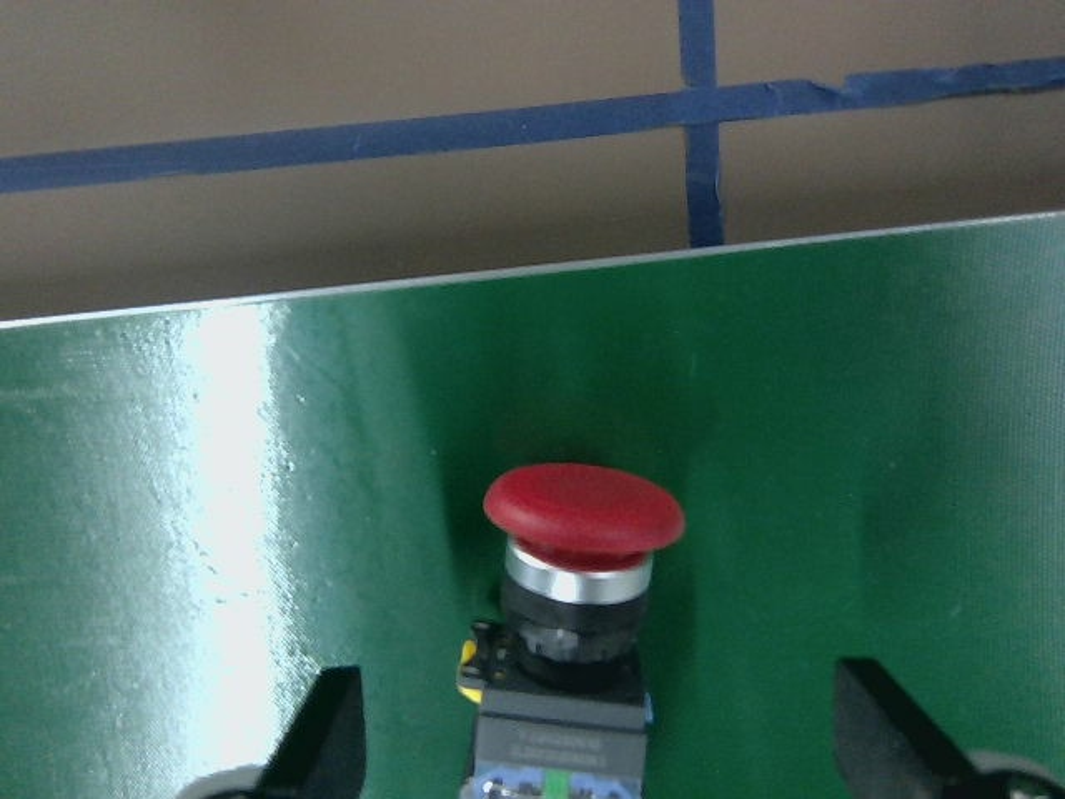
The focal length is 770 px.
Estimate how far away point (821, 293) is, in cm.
16.5
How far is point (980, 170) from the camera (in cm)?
22.5
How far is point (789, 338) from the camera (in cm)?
16.7
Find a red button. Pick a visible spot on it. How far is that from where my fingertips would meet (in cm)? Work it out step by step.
Where the fingertips would meet: at (592, 678), depth ≈ 16.0 cm
Red button: at (583, 516), depth ≈ 15.4 cm
Ahead = object depth - fingertip depth = 15.4 - 16.0 = -0.6 cm
Right of the fingertips ≈ -0.2 cm
Down from the fingertips ≈ -3.4 cm
Total distance = √(ahead² + right² + down²) = √((-0.6)² + (-0.2)² + (-3.4)²) = 3.5 cm
